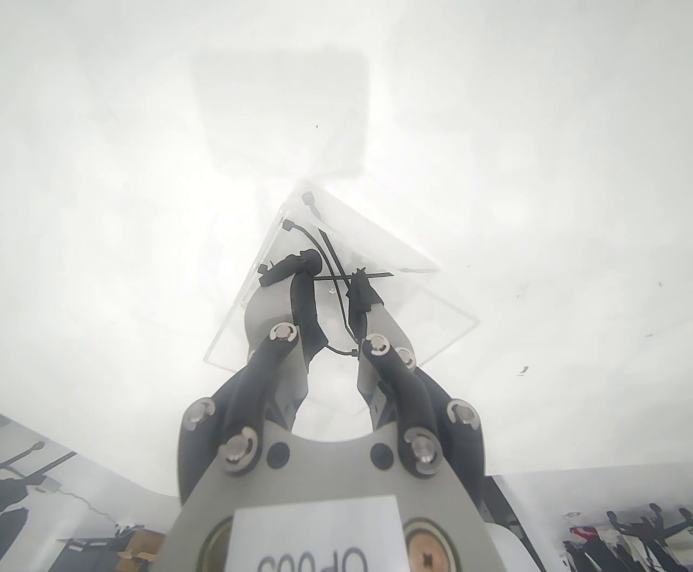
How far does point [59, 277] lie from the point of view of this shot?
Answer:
15 centimeters
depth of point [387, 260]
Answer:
14 centimeters
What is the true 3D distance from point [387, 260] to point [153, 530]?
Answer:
469 centimeters
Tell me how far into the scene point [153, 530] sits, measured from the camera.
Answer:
295 centimeters
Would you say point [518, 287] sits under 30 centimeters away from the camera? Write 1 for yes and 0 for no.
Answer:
1
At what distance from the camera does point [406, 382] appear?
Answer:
8 centimeters
